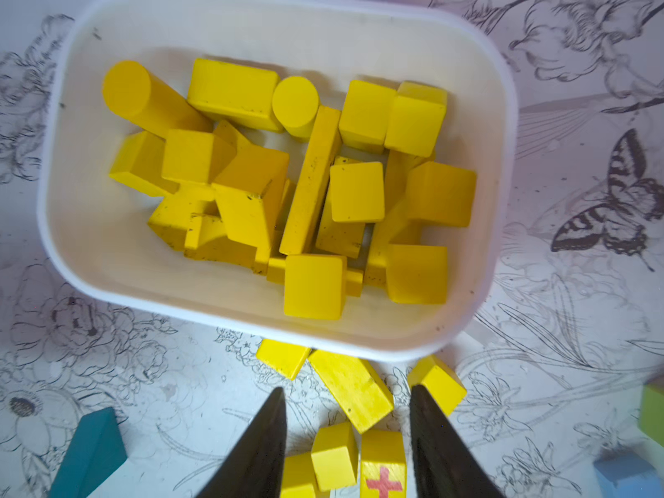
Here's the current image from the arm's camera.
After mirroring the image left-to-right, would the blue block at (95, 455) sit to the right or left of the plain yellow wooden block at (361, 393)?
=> right
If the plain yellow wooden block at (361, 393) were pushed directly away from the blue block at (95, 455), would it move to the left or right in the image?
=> right
